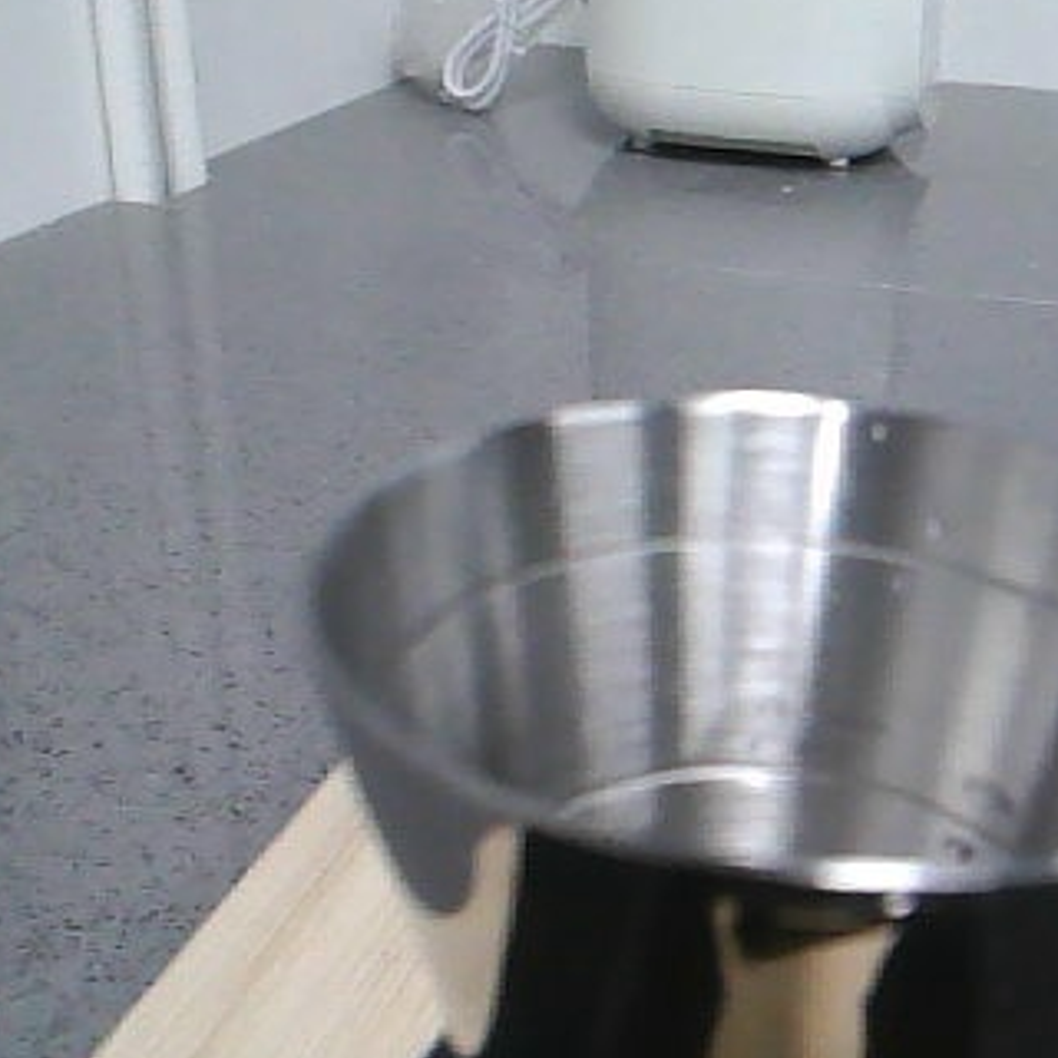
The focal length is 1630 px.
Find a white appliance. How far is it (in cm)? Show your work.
Position in the image: (762, 1)
Edges: (590, 16), (937, 16)
Size in the image = 937 - 590 = 347 px
Actual size ≈ 20.4 cm
Distance from the camera = focal length · actual size / size in the image = 1630 · 20.4 / 347 = 95.8 cm
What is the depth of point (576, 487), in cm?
10.5
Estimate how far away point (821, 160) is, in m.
0.985
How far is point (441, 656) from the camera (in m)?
0.096
